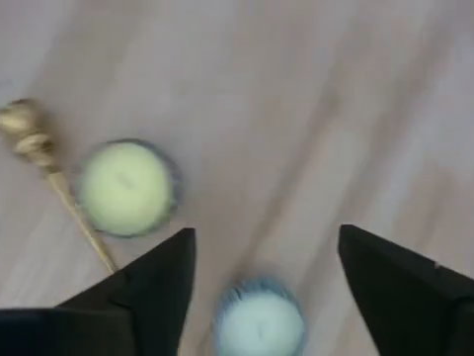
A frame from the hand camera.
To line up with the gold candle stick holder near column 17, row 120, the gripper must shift left.
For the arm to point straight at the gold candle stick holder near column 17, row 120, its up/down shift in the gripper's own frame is 1 inch up.
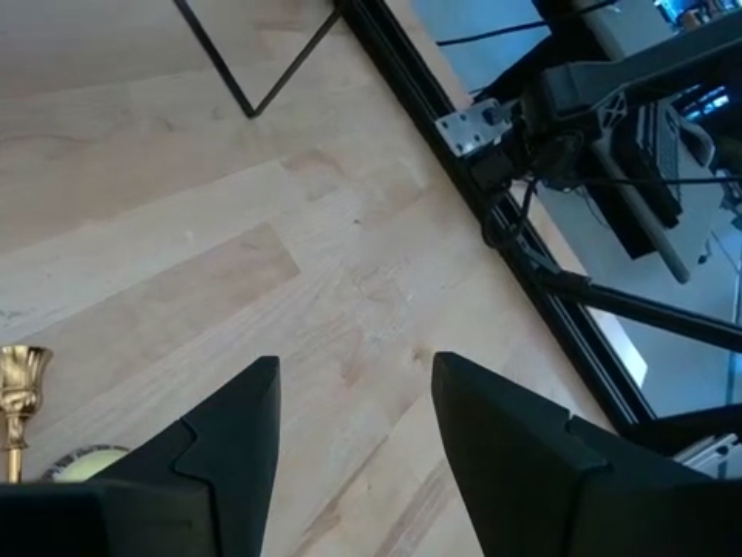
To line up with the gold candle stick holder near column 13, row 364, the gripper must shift left.
